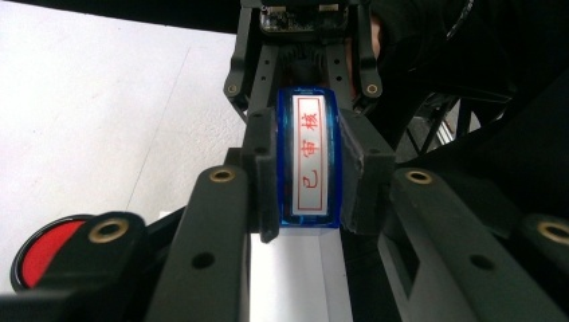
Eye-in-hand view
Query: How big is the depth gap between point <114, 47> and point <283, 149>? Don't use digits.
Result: Twelve inches
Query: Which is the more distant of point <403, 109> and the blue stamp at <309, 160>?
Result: Point <403, 109>
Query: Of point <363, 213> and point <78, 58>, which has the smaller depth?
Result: Point <363, 213>
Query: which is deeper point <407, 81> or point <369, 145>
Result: Point <407, 81>
